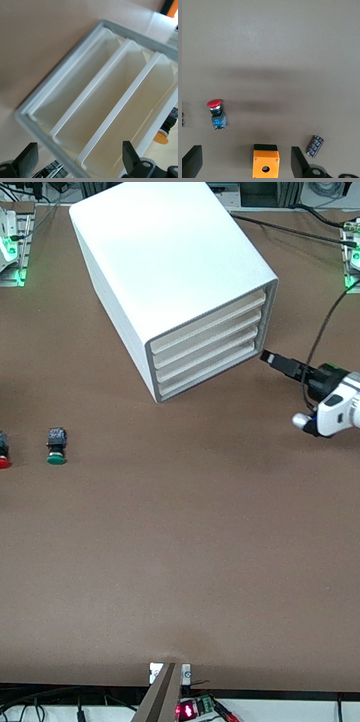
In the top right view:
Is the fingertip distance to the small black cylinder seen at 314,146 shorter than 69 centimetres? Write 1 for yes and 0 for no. 1
